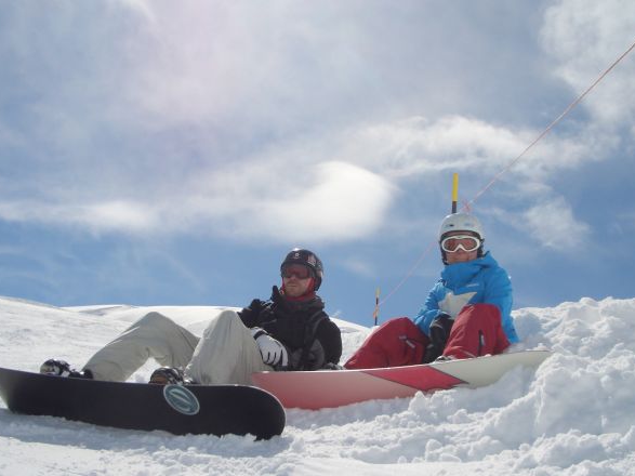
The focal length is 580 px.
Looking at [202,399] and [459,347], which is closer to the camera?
[202,399]

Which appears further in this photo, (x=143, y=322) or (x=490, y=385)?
(x=143, y=322)

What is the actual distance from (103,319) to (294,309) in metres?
10.2

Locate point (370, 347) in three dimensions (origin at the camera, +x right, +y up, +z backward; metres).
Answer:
(0.44, -0.92, -4.82)

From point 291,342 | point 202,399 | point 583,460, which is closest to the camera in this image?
point 583,460

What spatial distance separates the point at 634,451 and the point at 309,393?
6.98 ft

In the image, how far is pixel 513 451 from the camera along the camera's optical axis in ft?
7.98

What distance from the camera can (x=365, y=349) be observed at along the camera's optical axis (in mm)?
4814

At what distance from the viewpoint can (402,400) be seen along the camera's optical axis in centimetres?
359

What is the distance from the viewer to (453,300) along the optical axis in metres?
4.97

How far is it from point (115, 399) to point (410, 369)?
177 cm

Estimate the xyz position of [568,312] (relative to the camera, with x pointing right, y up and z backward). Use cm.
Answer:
(218, -64, -499)

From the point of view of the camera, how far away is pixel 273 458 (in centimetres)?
254

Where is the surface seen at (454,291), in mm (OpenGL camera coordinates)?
(1200, -469, -5039)

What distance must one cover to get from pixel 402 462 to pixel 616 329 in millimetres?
2373

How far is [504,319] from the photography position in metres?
4.78

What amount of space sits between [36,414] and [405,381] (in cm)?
219

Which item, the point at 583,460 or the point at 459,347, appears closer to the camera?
the point at 583,460

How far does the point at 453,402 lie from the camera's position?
10.5ft

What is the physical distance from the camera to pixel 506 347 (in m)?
4.27

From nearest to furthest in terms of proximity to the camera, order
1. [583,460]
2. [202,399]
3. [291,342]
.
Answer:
[583,460] → [202,399] → [291,342]

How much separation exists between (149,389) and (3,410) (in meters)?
0.99

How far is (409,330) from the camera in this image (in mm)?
4944
